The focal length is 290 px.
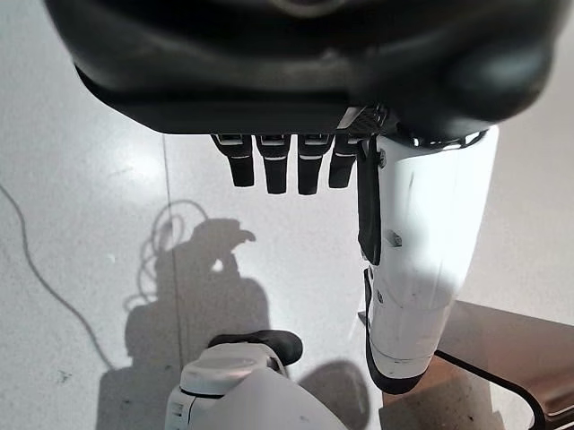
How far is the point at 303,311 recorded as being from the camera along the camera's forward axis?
54.0 cm

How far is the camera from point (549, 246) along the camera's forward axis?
0.803 metres

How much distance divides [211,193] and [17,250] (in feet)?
0.981

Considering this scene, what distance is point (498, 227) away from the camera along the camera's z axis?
0.765 meters

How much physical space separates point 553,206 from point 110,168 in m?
1.144

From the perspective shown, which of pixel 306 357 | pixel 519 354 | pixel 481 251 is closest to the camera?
pixel 519 354

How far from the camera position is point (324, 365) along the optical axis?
0.524 metres

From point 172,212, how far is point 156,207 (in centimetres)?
2.8

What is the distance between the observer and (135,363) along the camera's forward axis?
44.8cm

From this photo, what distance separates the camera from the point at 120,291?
1.531 feet

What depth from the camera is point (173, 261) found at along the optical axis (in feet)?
1.643

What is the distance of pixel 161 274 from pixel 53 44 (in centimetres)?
46.5

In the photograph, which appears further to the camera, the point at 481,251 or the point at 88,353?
the point at 481,251

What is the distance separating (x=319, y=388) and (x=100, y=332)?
36.9cm

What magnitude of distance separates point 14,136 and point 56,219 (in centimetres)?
15.6

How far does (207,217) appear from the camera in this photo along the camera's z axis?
538 mm

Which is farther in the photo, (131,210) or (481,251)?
(481,251)

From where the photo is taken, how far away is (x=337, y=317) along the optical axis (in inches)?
21.91

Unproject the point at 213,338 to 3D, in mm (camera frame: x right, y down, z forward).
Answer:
(-137, 214, 488)

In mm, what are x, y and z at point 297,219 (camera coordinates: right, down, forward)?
(4, 20, 591)

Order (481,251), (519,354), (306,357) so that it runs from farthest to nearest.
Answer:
(481,251) → (306,357) → (519,354)

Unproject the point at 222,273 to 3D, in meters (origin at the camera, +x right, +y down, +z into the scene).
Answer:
(-0.129, 0.113, 0.520)
